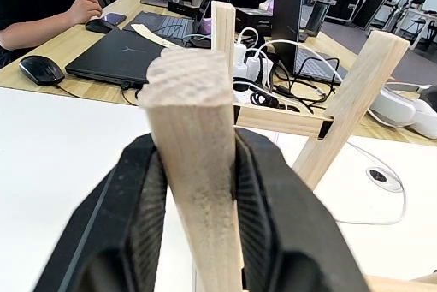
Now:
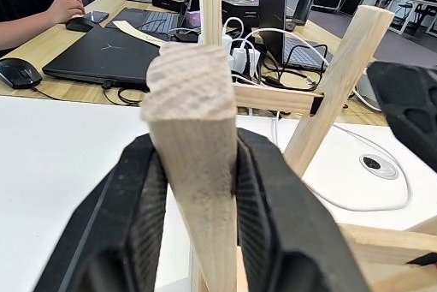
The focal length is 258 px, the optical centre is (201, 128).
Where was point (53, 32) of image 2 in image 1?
[73, 32]
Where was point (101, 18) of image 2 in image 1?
[119, 20]
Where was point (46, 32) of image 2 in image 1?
[67, 32]
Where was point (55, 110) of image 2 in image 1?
[77, 107]
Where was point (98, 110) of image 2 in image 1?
[118, 110]
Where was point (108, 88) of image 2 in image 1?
[126, 89]
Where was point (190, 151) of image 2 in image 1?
moved
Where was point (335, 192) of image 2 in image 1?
[342, 201]
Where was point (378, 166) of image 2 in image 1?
[384, 179]
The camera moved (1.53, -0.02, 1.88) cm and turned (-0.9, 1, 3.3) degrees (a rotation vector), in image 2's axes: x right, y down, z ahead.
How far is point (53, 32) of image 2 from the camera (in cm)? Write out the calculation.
In image 1: (73, 32)
Lens distortion: small
With the camera's turn undone = (73, 32) rotated by (0.9, -1, -3.3) degrees = (61, 34)
Shift in x = 61 − 53 = 8 px, too small to triangulate
Depth by eye ≈ 77.9 cm
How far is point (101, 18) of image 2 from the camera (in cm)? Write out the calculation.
In image 1: (119, 20)
Lens distortion: small
With the camera's turn undone = (119, 20) rotated by (0.9, -1, -3.3) degrees = (107, 20)
Shift in x = 107 − 101 = 6 px, too small to triangulate
Depth by eye ≈ 93.8 cm
